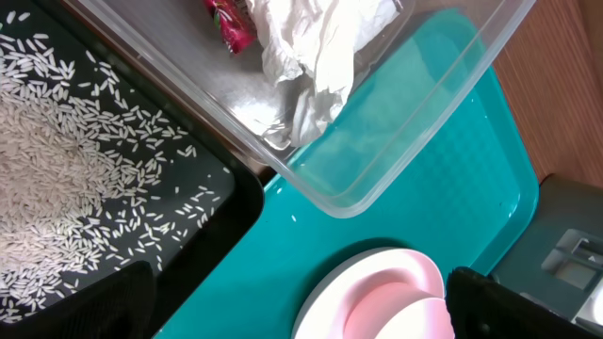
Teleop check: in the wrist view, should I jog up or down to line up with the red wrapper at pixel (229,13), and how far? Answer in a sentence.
According to the wrist camera, the red wrapper at pixel (229,13) sits relative to the claw's center line at 7.6cm up.
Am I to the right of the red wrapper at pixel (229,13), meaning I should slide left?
Yes
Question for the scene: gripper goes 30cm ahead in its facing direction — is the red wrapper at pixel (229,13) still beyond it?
No
